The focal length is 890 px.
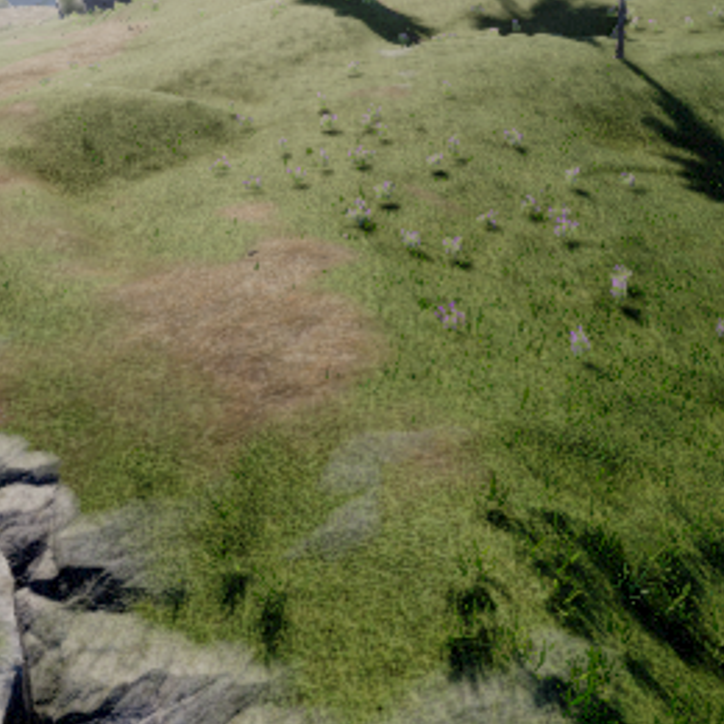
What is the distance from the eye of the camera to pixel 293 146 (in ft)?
102

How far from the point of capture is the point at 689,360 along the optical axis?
71.4ft

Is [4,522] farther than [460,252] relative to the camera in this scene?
No

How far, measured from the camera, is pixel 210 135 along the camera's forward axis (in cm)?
3206

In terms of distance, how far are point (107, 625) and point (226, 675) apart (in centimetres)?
264

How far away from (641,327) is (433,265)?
5.37m

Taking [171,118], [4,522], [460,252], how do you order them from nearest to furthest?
[4,522] → [460,252] → [171,118]

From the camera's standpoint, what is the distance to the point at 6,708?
13.5 m

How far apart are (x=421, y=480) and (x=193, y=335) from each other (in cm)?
715

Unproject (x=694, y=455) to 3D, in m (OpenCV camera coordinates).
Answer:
(6.53, 1.64, 18.70)

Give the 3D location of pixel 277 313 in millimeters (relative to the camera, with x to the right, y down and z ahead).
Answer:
(-1961, -1229, 20441)

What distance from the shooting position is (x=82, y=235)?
83.6 ft

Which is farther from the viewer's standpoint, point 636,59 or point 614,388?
point 636,59

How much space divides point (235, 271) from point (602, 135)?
16365mm

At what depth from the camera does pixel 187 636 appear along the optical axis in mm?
15304

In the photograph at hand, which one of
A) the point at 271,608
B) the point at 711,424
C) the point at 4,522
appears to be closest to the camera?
the point at 271,608

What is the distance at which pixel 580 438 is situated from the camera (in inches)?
700

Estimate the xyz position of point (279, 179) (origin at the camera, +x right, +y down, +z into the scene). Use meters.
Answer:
(-2.68, -6.00, 28.21)

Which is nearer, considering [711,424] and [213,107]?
[711,424]

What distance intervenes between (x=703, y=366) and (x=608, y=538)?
7851 mm

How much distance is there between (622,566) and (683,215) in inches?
618

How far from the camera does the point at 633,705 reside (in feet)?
41.3

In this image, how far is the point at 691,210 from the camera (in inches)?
1098
